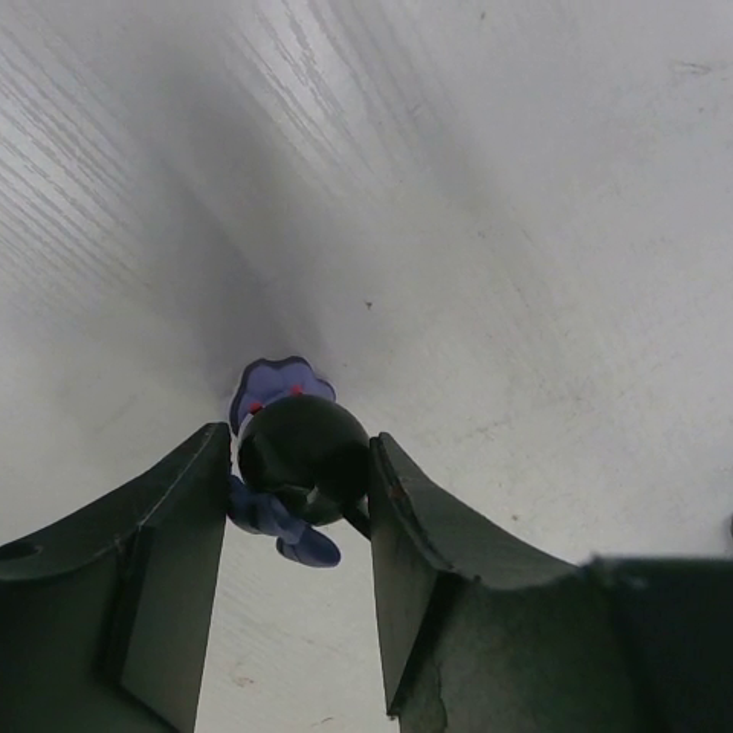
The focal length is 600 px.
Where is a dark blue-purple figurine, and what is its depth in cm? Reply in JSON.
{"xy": [301, 443], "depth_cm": 14.0}
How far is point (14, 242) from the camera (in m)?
0.14
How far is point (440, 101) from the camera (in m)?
0.14
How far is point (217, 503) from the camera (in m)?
0.13
